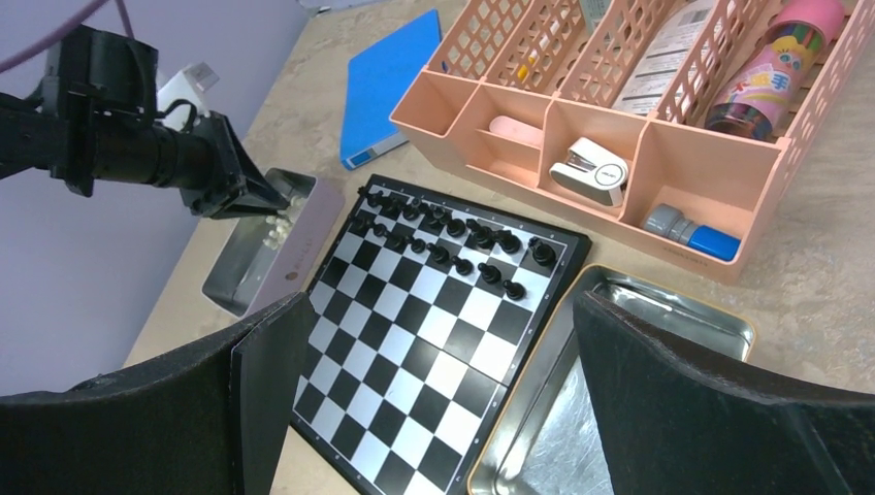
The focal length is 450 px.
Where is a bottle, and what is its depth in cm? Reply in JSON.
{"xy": [751, 103], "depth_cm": 31.7}
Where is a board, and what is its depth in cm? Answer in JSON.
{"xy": [423, 334], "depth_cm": 41.4}
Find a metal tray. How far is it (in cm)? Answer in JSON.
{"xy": [542, 458], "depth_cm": 33.4}
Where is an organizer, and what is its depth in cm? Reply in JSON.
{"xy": [518, 66], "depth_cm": 43.5}
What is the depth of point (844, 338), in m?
0.279
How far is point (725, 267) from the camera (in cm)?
29.5
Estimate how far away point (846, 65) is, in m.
0.313
